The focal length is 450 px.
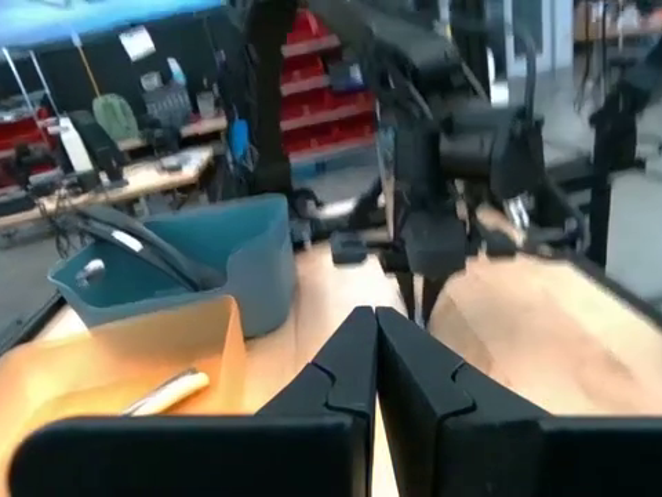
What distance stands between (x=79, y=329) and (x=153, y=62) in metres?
4.600

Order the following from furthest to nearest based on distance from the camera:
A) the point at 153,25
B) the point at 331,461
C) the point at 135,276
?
the point at 153,25 > the point at 135,276 > the point at 331,461

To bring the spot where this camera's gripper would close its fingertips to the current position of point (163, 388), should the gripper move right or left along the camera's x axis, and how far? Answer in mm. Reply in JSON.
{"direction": "left", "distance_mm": 180}

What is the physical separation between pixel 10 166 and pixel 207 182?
1494 millimetres

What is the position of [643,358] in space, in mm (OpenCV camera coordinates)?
(269, 94, 377)

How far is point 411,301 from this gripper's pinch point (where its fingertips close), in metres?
0.382

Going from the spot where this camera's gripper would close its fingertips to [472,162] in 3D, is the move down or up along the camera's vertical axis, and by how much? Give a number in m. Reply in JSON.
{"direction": "up", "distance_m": 0.088}

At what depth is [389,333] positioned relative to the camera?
8.8 centimetres

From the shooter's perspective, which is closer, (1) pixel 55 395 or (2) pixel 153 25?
(1) pixel 55 395

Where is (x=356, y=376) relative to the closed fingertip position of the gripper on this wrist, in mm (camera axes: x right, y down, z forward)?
(-7, 0, -39)

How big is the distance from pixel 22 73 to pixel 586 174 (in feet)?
17.226

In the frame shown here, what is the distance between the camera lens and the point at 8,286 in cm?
353.8

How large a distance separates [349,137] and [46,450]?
483.1 centimetres

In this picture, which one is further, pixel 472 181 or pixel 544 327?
pixel 544 327

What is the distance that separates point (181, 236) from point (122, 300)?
4.79 inches

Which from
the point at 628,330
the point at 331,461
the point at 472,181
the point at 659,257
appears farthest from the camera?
the point at 659,257

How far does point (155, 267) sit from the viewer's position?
1.957 ft

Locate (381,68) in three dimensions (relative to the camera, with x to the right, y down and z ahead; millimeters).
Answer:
(43, -155, 385)

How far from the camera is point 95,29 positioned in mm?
4359

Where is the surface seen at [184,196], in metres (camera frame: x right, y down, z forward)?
(-0.768, -0.270, 2.342)

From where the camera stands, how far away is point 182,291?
1.988ft

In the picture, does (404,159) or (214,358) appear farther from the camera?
(214,358)

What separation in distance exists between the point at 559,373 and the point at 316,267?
38.7 centimetres

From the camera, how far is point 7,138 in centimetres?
446.3

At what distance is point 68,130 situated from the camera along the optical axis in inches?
105.06

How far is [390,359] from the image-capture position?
82mm

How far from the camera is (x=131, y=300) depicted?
62.5 cm
